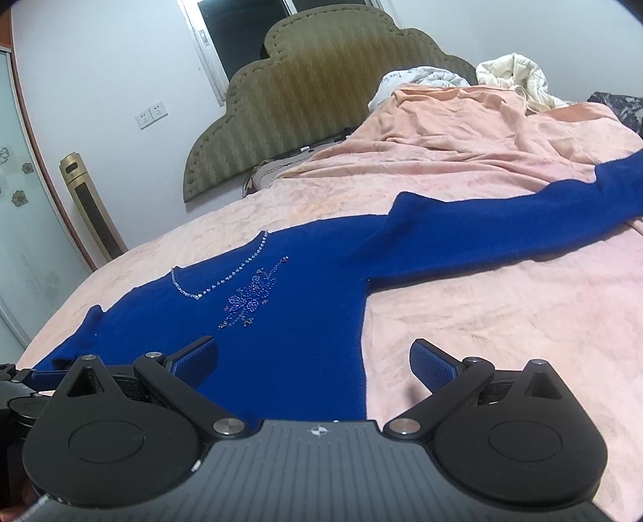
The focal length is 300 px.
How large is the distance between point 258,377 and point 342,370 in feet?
0.22

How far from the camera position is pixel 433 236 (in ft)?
0.94

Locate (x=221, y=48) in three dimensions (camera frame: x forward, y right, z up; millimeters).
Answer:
(1261, -540, 1228)

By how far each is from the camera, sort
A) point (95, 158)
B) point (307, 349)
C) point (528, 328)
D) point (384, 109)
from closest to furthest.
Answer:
point (528, 328) → point (307, 349) → point (384, 109) → point (95, 158)

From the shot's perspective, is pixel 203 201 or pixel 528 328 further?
pixel 203 201

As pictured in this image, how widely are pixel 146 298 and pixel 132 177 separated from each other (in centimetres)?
130.0

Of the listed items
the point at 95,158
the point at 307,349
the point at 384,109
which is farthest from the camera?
the point at 95,158

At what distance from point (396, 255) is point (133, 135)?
1.62 metres

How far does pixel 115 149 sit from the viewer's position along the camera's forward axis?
4.144 ft

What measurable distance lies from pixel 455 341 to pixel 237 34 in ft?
5.95

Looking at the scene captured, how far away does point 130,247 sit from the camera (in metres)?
1.49

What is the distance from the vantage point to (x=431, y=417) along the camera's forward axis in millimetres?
61

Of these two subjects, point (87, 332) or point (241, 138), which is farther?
point (241, 138)

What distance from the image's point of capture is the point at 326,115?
1.49 metres

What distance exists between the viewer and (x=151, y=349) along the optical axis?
0.993 feet

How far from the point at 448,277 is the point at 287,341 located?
14.4 cm

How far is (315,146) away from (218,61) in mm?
748

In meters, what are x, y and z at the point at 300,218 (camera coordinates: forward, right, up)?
(0.470, -0.030, 0.082)

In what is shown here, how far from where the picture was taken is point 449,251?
0.26 metres

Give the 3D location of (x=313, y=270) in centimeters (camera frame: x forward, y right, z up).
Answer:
(32.6, -0.6, 0.0)

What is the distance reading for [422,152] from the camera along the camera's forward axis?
1.523 ft

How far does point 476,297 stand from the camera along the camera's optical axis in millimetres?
205

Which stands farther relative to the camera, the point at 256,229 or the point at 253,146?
the point at 253,146
